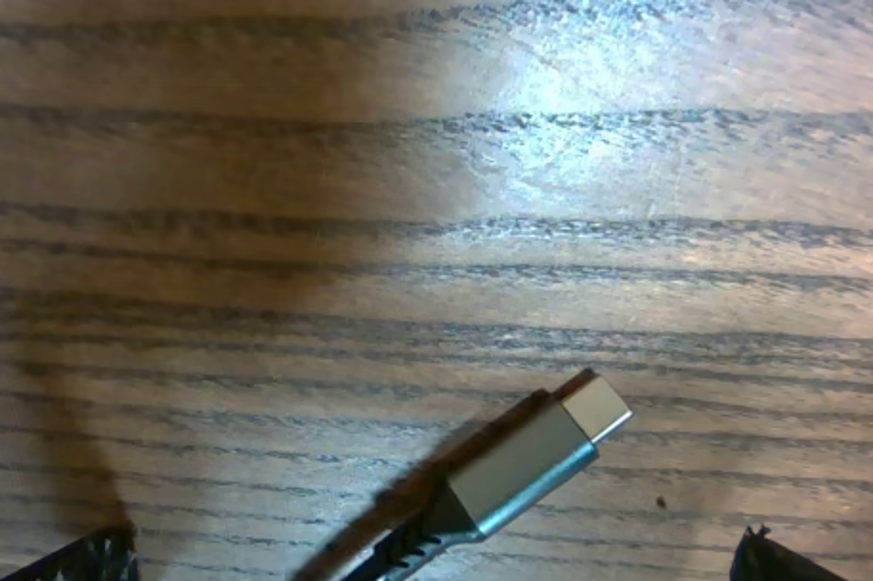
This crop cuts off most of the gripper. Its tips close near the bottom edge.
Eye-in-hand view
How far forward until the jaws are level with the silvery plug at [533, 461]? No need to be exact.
approximately 7 mm
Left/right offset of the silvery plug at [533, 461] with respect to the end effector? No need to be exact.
15 mm to the right
